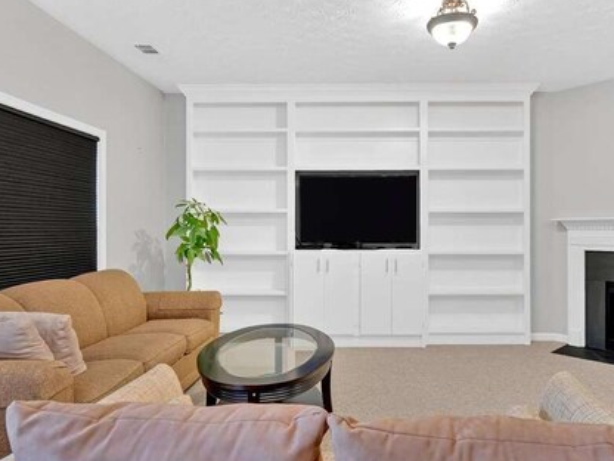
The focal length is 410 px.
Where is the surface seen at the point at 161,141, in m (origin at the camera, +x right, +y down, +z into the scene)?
(-1.53, -0.97, 4.69)

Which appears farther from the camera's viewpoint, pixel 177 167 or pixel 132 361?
pixel 177 167

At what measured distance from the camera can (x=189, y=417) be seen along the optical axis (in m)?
0.81

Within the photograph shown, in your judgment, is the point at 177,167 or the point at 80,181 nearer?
the point at 80,181

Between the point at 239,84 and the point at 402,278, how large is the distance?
8.39 feet

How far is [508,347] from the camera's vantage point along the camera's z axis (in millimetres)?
3877

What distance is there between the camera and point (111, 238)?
389 cm

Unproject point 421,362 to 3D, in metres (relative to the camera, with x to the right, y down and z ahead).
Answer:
(1.03, 1.17, 3.59)

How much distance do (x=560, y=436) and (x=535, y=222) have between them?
13.0 feet

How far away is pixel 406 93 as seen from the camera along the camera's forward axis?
4125 millimetres

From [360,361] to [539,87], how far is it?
3.22 m

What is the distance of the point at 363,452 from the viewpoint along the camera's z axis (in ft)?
2.27

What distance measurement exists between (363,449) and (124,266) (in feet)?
12.5

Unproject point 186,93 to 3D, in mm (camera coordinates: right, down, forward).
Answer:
(-1205, -1411, 4447)

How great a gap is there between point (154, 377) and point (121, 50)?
3167mm

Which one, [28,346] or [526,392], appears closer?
[28,346]

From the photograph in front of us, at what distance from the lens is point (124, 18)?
3.08 m

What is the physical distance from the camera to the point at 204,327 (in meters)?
3.31

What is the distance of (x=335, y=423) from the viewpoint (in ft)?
2.36

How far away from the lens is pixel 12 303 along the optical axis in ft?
8.13

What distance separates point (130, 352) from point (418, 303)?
8.57 ft

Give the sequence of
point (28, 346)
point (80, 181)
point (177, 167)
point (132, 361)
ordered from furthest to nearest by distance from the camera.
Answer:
point (177, 167)
point (80, 181)
point (132, 361)
point (28, 346)

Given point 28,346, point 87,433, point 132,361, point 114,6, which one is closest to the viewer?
point 87,433
